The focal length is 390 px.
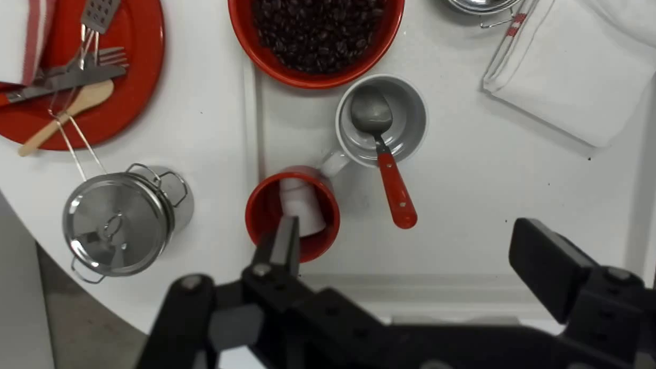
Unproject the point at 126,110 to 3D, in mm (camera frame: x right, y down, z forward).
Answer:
(-221, -81, 430)

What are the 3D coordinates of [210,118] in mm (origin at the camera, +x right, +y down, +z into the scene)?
(-133, -74, 443)

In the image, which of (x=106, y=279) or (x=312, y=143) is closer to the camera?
(x=312, y=143)

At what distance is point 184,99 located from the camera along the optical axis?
0.440 meters

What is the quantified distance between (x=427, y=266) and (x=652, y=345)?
0.364 meters

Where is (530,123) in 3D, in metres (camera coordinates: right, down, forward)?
(0.222, -0.067, 0.429)

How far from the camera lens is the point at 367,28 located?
38.8cm

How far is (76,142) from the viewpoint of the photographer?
0.438 meters

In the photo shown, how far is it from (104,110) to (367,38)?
0.298 metres

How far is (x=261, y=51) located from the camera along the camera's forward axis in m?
0.392

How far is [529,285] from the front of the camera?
14.4 centimetres

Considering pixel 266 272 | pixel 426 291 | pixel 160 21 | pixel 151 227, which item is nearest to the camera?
pixel 266 272

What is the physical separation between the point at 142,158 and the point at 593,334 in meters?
0.465

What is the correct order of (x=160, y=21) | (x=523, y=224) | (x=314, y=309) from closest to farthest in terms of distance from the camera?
(x=314, y=309) < (x=523, y=224) < (x=160, y=21)

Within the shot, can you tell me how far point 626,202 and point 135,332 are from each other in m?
1.591

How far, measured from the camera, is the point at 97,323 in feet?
4.866

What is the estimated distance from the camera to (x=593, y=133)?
40.8cm

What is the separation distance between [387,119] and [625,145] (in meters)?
0.269

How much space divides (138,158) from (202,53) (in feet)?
0.467

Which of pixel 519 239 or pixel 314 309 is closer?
pixel 314 309

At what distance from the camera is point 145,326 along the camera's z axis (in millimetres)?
506

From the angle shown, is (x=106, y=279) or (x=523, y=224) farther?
(x=106, y=279)

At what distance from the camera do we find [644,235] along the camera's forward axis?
1.446 feet
